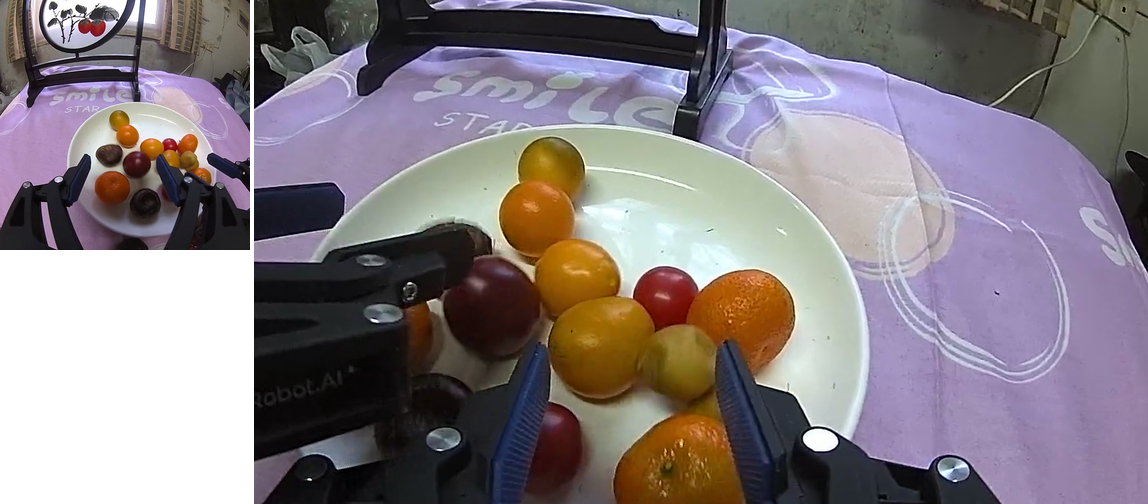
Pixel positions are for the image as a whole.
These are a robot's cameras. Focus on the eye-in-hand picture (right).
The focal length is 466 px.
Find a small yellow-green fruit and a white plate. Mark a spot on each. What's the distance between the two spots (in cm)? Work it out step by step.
Small yellow-green fruit: pixel (678, 360), depth: about 14.6 cm
White plate: pixel (788, 226), depth: about 22.8 cm
Difference across the image: about 7.9 cm
Depth difference = 22.8 - 14.6 = 8.2 cm
Straight-line distance = sqrt(difference across the image^2 + depth difference^2) = sqrt(7.9^2 + 8.2^2) = 11.4 cm
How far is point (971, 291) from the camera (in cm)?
21.3
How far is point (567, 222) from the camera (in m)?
0.22
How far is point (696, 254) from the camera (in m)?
0.24
